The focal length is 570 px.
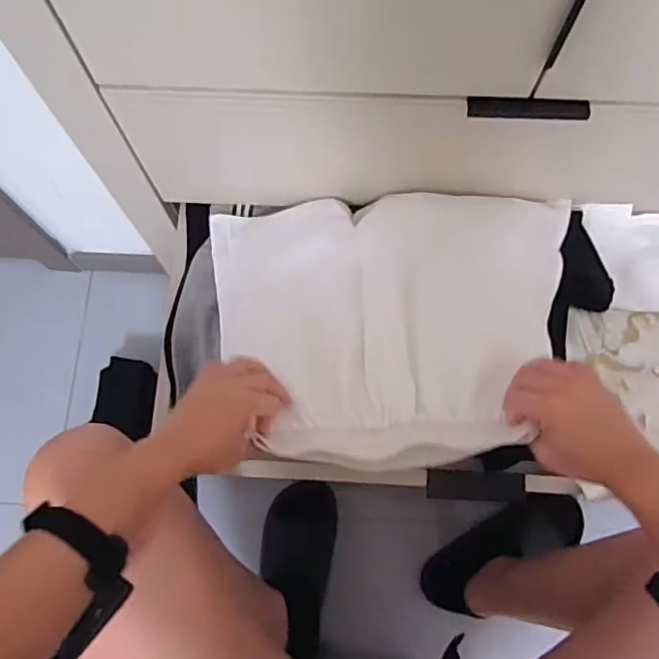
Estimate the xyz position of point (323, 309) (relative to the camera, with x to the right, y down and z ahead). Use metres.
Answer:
(-0.006, -0.021, 0.611)

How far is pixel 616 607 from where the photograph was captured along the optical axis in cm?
52.6

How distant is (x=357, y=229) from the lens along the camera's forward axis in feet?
2.113

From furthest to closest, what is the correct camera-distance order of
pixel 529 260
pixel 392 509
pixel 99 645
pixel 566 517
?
pixel 392 509 → pixel 566 517 → pixel 529 260 → pixel 99 645

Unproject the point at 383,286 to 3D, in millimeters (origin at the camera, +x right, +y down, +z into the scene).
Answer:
(56, -45, 603)

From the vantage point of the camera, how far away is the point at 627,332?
682 millimetres

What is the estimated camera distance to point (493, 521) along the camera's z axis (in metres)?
0.837

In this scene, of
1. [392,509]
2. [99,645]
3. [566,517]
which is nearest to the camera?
[99,645]

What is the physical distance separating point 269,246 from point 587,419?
15.07 inches

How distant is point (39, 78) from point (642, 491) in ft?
1.995

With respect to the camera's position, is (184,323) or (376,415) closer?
(376,415)

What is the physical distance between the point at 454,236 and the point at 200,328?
311 millimetres

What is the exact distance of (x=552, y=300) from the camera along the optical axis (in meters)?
0.629

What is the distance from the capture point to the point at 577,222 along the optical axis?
671mm

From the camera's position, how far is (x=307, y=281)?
62.7 centimetres

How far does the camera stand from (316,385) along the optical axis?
581mm

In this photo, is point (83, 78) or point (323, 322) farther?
point (323, 322)

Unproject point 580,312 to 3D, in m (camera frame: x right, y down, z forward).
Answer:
(0.295, -0.020, 0.676)

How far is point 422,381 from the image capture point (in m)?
0.567

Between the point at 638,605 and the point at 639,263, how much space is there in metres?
0.385

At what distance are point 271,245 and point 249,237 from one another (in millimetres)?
38

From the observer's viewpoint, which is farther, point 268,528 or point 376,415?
point 268,528

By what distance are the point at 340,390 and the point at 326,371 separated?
24 mm
